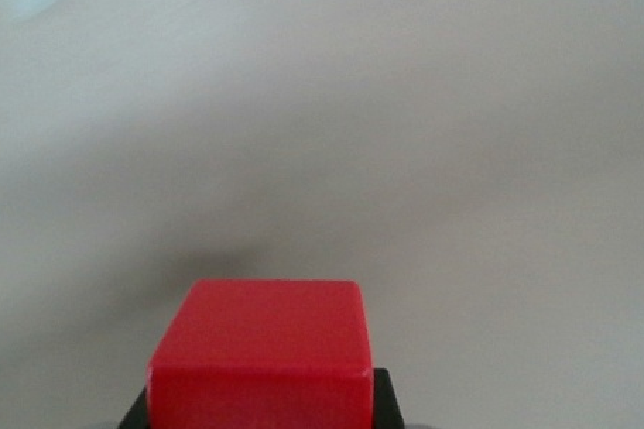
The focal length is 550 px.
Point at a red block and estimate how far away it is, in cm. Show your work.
Location: (261, 370)
Edge pixels: (148, 401), (372, 401)
Apparent span = 372 - 148 = 224 px
Actual span: about 4.8 cm
Depth = focal length * actual span / apparent span = 550 * 4.8 / 224 = 11.8 cm
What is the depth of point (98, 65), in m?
0.255
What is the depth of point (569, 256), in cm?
33.7
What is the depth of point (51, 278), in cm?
26.8
